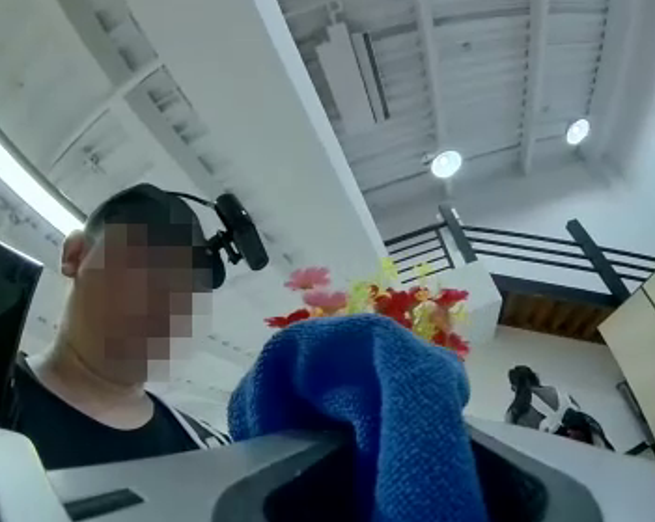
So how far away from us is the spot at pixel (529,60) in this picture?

Roughly 11.3ft.

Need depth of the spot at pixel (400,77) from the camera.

Roughly 13.0ft.

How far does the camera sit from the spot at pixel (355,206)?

Roughly 5.3ft.

